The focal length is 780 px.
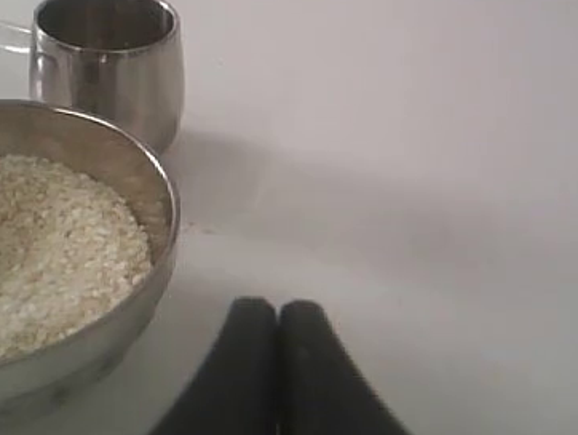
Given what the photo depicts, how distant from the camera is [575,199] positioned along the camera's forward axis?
0.453 meters

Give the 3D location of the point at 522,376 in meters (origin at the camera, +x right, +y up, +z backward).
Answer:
(0.100, -0.067, -0.349)

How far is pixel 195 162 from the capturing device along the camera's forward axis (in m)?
0.433

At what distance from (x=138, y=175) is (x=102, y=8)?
0.119 metres

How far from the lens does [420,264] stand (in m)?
0.393

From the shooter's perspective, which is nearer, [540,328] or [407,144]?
[540,328]

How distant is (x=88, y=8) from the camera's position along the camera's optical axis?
15.21 inches

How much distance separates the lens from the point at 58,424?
0.985 ft

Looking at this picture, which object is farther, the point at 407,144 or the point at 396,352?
the point at 407,144

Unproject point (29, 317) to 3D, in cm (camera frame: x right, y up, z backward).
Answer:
(-9.1, -3.5, -27.9)

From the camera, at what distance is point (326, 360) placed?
3.83 inches

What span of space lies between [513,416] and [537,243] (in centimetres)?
11.5

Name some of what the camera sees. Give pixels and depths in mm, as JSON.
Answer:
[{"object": "bowl", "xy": [109, 331], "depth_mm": 264}, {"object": "cup", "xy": [106, 61], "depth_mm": 356}]

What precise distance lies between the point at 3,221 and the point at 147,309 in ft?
0.246

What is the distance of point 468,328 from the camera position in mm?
365

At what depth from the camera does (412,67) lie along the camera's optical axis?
0.549 meters
